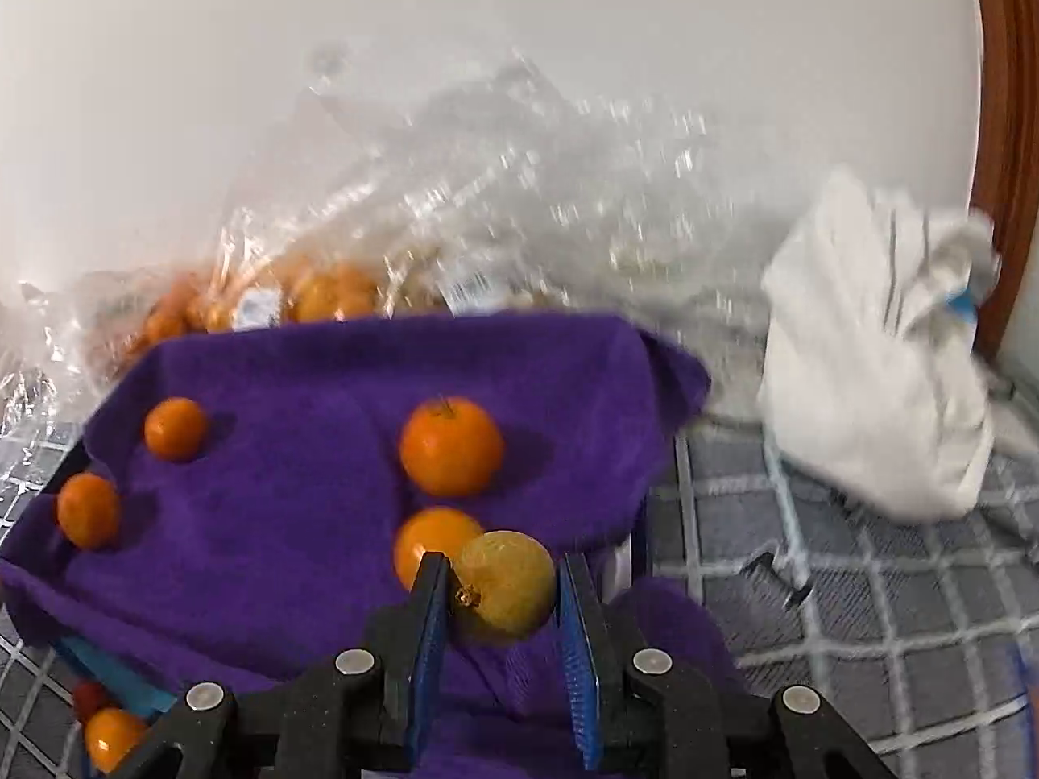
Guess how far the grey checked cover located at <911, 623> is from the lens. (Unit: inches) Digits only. 5.4
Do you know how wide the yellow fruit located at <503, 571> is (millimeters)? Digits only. 22
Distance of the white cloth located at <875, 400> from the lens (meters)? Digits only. 0.153
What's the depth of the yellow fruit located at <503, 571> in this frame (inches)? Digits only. 4.2
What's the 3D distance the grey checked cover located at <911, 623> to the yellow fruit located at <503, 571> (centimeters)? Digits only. 17.1
